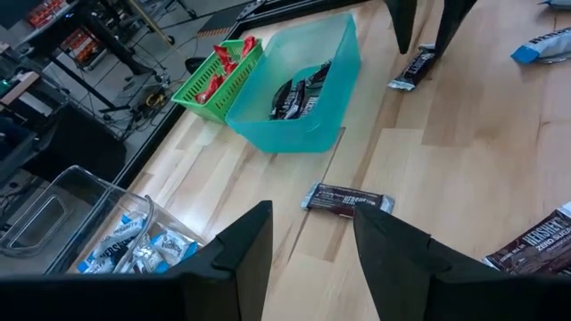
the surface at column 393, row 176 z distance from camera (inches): 11
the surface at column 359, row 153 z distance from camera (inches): 12
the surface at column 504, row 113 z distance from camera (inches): 10
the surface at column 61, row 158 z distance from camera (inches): 76
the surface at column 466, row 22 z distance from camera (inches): 14
